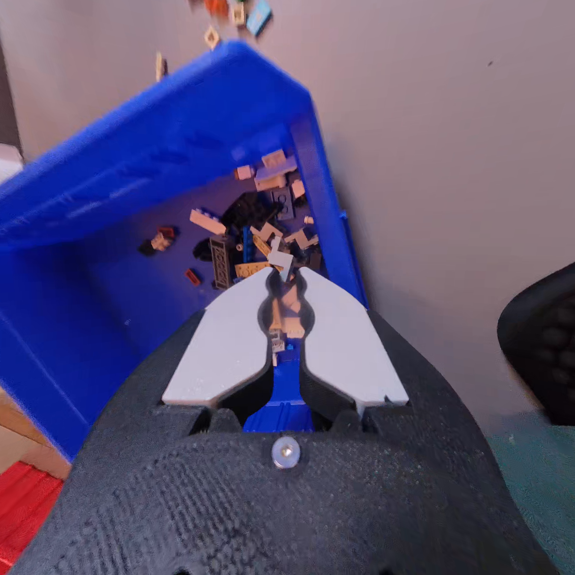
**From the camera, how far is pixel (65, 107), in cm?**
Roughly 20.2 centimeters.

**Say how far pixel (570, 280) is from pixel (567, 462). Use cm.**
It comes to 19.1 centimeters.

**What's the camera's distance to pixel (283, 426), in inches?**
It's 7.3 inches away.

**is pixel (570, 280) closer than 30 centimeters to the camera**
Yes

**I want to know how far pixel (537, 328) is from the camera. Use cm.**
Pixel (537, 328) sits about 16.7 centimeters away.

